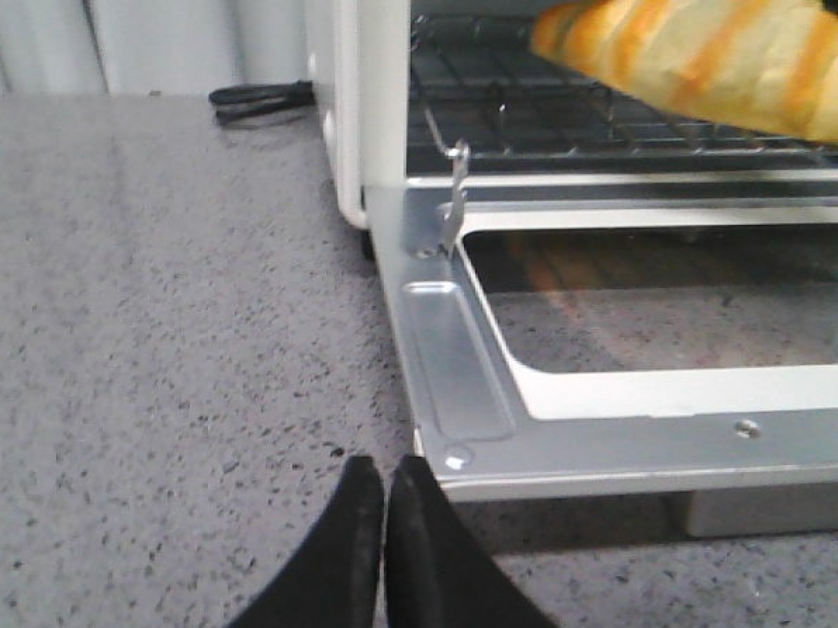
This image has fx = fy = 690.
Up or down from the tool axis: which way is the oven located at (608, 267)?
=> Go down.
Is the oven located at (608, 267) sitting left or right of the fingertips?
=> Right, I think.
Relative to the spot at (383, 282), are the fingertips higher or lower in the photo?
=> In the photo, the fingertips appear lower than the spot at (383, 282).
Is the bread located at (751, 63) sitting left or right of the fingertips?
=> Right, I think.
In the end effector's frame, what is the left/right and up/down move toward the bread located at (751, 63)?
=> Shift 12.6 centimetres right and 6.7 centimetres up.
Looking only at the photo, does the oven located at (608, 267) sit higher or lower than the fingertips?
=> In the photo, the oven located at (608, 267) appears higher than the fingertips.
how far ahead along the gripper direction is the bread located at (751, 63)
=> 15.4 centimetres or so.
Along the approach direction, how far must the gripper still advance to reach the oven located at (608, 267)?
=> About 20.8 centimetres along the axis.
